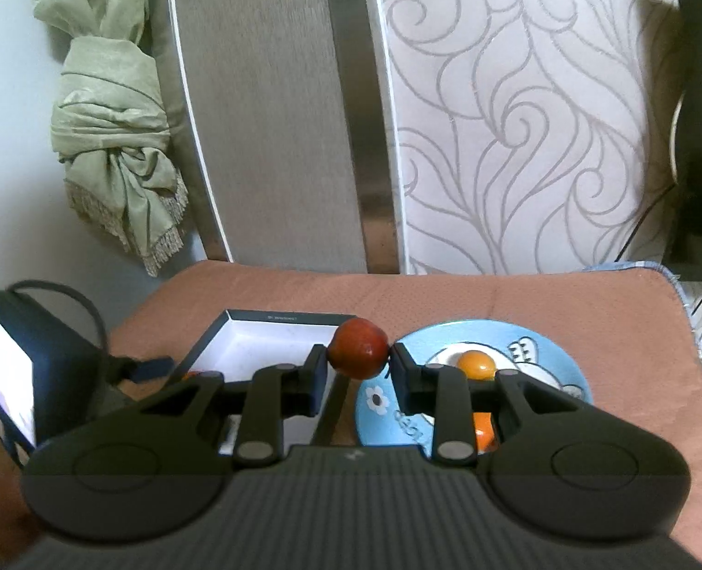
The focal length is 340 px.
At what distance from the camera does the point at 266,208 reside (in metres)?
0.568

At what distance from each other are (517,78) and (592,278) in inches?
12.37

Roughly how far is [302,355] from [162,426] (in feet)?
1.044

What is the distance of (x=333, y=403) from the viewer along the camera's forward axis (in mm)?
282

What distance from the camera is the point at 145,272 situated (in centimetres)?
70.1

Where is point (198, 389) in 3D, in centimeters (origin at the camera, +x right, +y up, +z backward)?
(-4.0, -2.8, -8.1)

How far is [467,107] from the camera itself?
43.6 centimetres

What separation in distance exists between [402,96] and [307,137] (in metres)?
0.157

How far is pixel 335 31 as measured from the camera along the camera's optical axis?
36.9 centimetres

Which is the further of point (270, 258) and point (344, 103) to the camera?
point (270, 258)

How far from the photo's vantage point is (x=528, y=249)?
1.735ft

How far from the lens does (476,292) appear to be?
43.4cm

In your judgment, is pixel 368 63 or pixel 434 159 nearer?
pixel 368 63

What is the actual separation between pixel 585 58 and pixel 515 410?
0.538 meters

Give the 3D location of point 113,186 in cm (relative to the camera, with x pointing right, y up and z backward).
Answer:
(-41.1, 16.4, -46.8)

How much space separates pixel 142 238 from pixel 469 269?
597 mm

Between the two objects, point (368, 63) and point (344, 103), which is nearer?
point (368, 63)

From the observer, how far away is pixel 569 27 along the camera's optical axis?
1.017 ft

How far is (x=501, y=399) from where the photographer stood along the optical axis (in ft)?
0.263

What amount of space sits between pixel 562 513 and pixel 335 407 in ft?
0.853

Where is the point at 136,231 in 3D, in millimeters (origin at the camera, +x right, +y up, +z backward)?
(-388, 92, -526)
